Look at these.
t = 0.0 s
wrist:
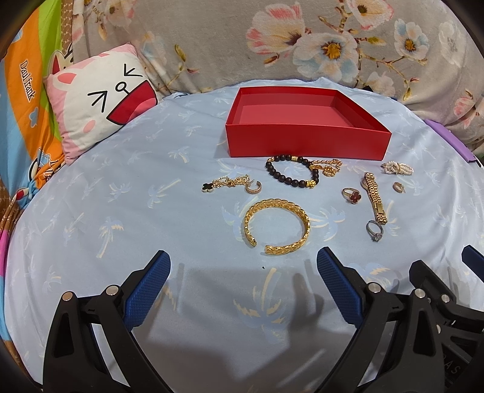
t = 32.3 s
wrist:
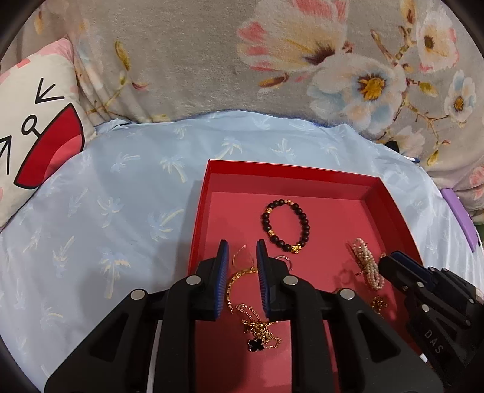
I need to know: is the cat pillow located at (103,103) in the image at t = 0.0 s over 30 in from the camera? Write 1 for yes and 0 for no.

0

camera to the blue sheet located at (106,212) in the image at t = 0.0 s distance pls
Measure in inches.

7.6 in

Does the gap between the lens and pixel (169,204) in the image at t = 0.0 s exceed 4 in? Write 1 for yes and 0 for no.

1

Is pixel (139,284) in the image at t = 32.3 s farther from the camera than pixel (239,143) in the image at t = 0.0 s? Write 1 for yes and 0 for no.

0

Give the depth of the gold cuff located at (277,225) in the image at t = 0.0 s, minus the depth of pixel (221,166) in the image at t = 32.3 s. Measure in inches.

-1.6 in

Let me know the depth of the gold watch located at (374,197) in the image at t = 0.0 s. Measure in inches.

6.8 in

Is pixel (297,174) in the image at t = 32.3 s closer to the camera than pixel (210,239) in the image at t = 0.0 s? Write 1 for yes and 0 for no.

0

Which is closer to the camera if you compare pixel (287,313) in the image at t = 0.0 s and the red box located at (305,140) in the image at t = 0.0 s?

Pixel (287,313) in the image at t = 0.0 s

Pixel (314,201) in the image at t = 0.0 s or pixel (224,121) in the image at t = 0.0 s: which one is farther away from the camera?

Pixel (224,121) in the image at t = 0.0 s

